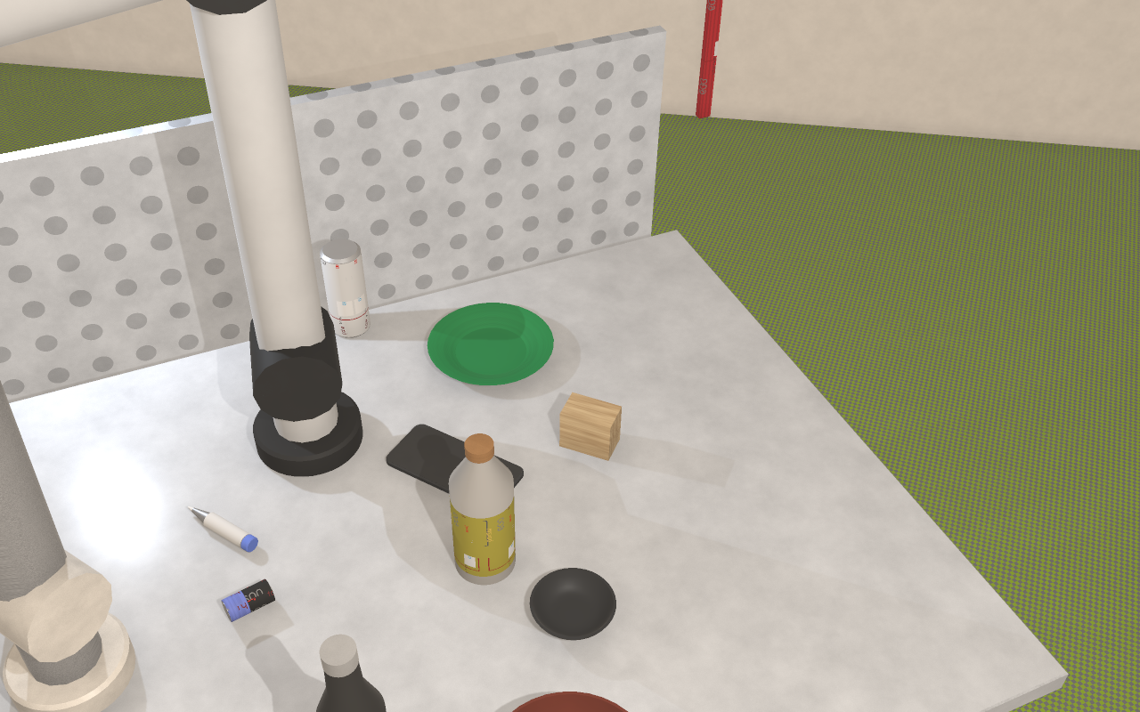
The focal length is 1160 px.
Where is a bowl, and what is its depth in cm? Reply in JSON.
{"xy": [573, 603], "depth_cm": 125.8}
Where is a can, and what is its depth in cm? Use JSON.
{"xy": [346, 287], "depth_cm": 152.3}
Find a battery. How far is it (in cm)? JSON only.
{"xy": [248, 600], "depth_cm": 123.1}
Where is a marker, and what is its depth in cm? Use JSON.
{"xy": [226, 529], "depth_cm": 130.9}
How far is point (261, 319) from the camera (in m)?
1.268
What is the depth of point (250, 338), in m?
1.357
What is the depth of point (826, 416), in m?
1.486
